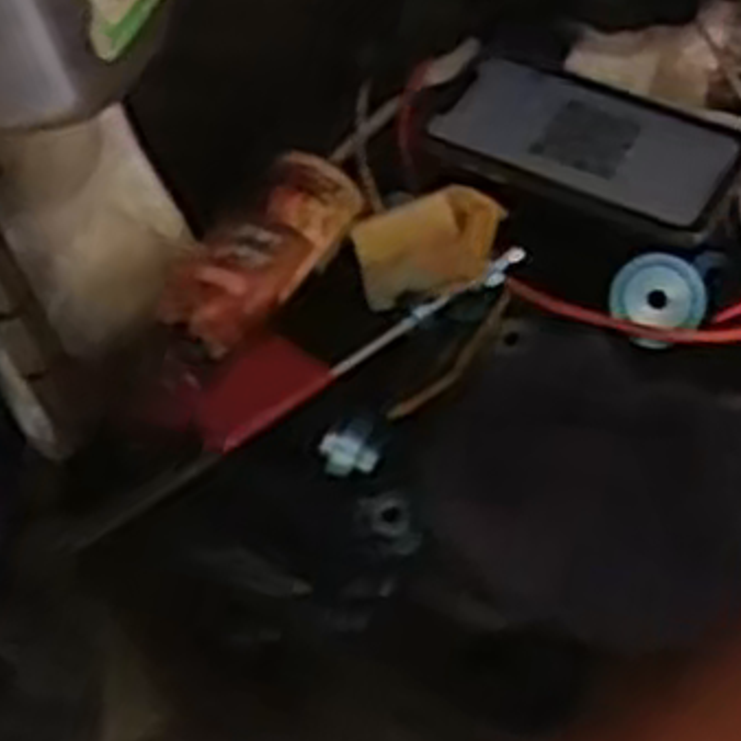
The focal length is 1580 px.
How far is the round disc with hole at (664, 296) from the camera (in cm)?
69.8
